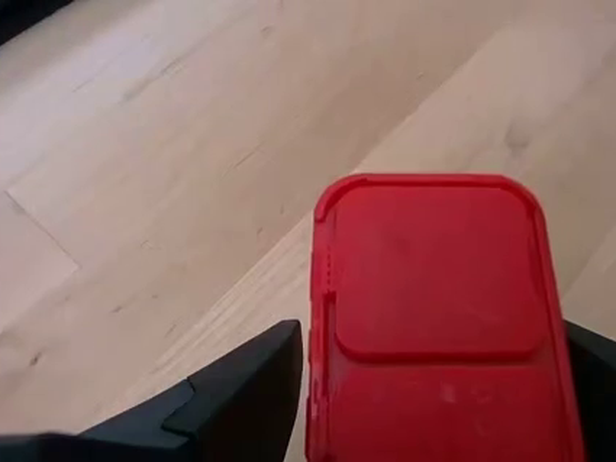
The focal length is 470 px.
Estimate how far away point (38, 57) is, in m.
0.203
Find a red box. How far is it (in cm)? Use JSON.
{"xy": [445, 439], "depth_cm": 7.5}
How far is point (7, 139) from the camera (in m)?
0.187
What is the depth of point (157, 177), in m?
0.184
